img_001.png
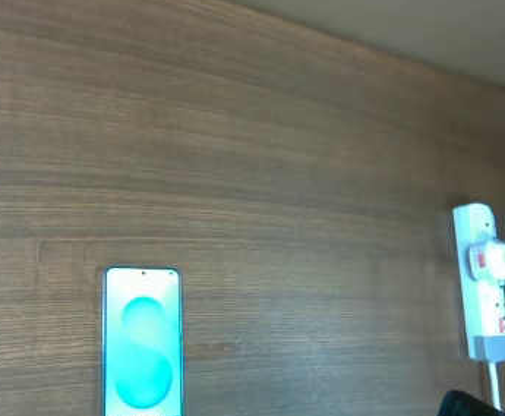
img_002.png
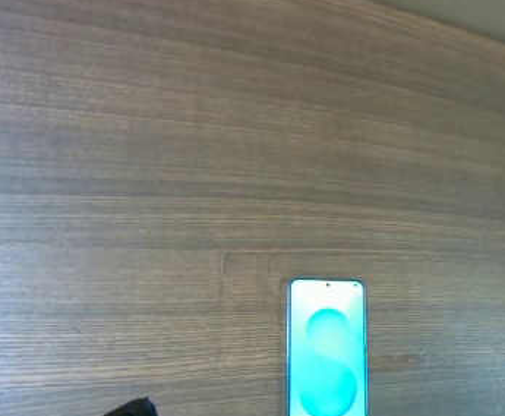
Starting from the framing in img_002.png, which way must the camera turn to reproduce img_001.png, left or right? Right
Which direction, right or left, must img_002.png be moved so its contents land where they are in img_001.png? Left
